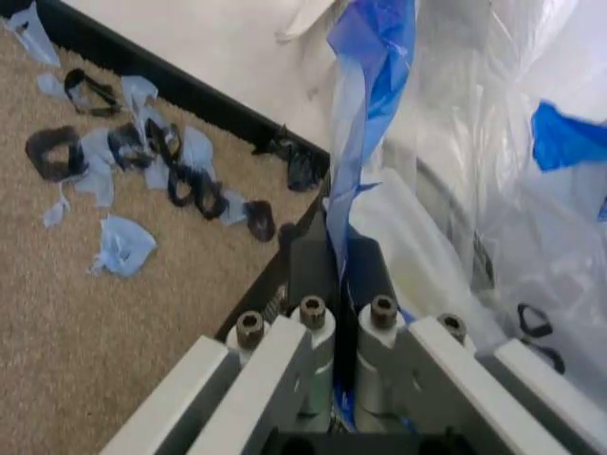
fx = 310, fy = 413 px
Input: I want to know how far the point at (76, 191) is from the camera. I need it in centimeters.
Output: approximately 36.0 centimeters
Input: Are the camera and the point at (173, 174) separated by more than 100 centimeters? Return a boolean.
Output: false
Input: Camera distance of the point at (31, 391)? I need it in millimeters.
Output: approximately 282 millimeters
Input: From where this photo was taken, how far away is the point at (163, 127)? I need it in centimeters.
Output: approximately 44.2 centimeters
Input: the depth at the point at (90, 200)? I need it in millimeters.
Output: approximately 365 millimeters
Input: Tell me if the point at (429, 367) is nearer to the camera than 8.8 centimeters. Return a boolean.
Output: true
